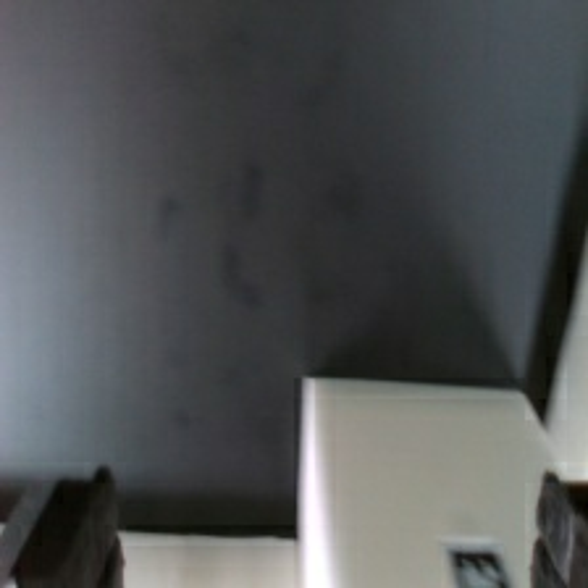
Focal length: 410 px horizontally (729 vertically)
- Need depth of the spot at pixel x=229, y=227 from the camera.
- 19.3cm
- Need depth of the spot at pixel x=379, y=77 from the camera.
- 18.0cm
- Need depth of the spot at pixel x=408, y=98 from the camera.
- 18.3cm
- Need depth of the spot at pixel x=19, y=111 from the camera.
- 17.3cm
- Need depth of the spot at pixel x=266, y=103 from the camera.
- 17.9cm
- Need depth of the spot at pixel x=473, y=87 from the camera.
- 18.4cm
